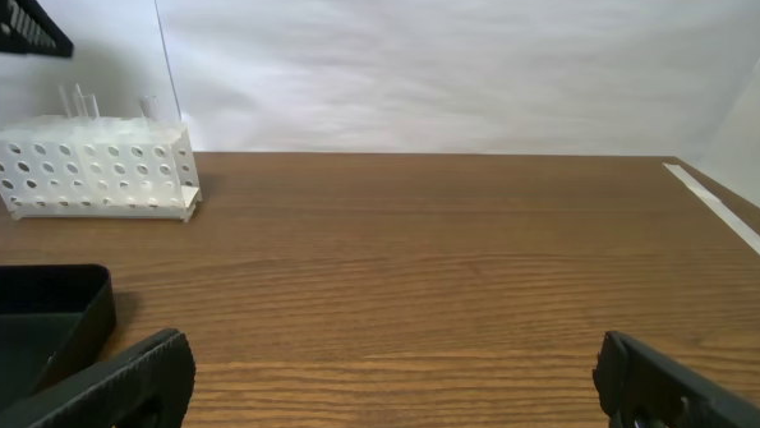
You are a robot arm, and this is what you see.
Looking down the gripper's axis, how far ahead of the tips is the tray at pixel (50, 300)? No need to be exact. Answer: Around 6 in forward.
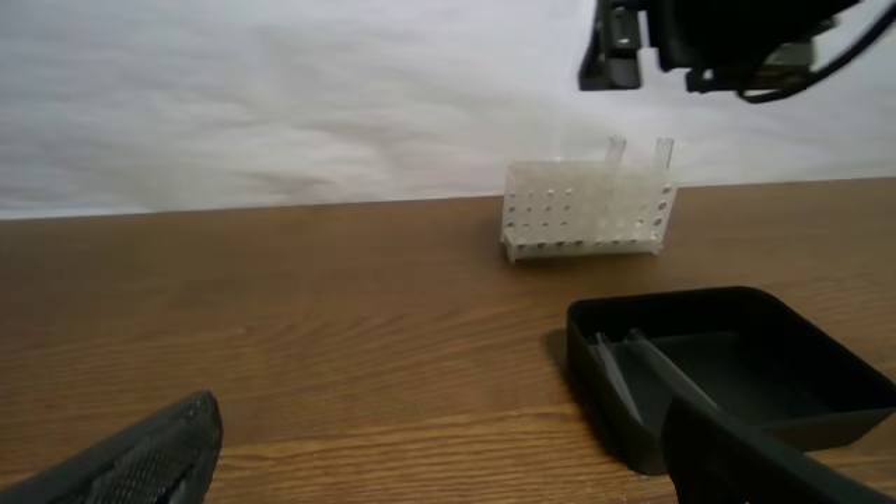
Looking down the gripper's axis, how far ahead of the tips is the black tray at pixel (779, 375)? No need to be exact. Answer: Around 8 in forward.
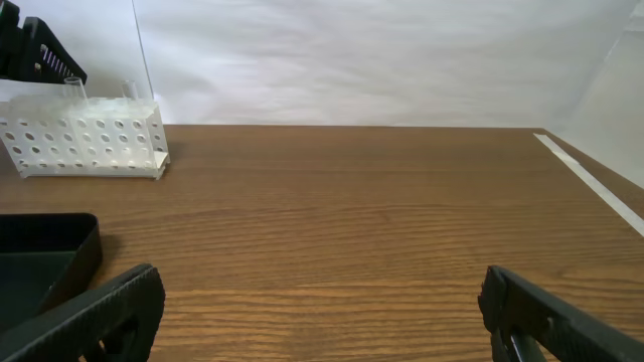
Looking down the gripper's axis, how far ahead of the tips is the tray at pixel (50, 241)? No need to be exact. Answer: Around 6 in forward.
